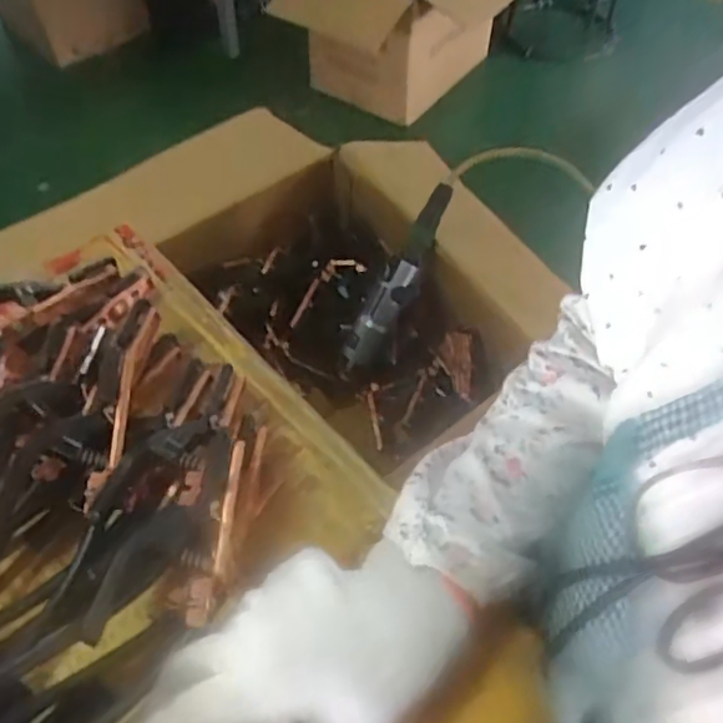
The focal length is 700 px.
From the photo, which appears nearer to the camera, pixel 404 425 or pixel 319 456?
pixel 319 456

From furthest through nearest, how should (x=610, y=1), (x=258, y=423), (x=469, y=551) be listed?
(x=610, y=1) → (x=258, y=423) → (x=469, y=551)

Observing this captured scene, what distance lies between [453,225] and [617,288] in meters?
0.432

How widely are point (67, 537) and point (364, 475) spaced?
17.9 cm

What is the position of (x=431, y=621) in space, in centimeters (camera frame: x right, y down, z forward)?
(3.2, 11.7, 31.3)

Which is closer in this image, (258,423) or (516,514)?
(516,514)

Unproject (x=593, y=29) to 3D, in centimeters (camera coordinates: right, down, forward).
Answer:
(66.9, -95.6, 200.9)

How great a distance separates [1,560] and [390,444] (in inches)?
17.28

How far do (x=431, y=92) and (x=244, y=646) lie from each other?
1850mm

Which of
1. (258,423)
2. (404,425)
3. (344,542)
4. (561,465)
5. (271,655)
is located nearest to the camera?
(271,655)

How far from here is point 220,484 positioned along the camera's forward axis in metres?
0.363

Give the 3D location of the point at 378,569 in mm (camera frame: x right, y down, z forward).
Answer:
(8, 96, 324)

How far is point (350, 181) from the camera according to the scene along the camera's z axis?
0.834m

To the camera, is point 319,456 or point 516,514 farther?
point 319,456

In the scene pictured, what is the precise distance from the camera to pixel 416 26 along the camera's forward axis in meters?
1.680

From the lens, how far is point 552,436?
0.368 meters

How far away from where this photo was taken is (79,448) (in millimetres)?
393

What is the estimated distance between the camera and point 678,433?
285 millimetres

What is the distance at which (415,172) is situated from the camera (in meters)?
0.862

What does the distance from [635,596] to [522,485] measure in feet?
0.295

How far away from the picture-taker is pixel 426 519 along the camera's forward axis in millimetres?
344

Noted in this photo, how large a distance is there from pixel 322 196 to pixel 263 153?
0.273ft

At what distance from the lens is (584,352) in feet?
1.268
